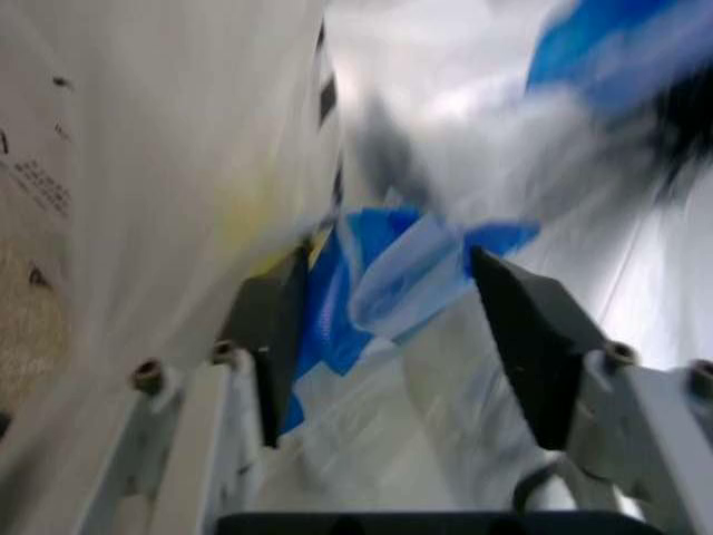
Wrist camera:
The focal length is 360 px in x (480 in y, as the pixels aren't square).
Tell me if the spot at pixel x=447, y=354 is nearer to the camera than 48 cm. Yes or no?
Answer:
Yes.
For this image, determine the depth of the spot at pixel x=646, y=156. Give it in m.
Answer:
0.177 m.
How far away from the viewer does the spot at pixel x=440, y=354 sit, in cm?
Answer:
23.1 cm.
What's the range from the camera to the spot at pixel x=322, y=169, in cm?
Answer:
24.6 cm.
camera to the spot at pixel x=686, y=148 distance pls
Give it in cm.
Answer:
17.0 cm.
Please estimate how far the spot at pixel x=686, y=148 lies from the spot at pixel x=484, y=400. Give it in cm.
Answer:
13.2 cm.
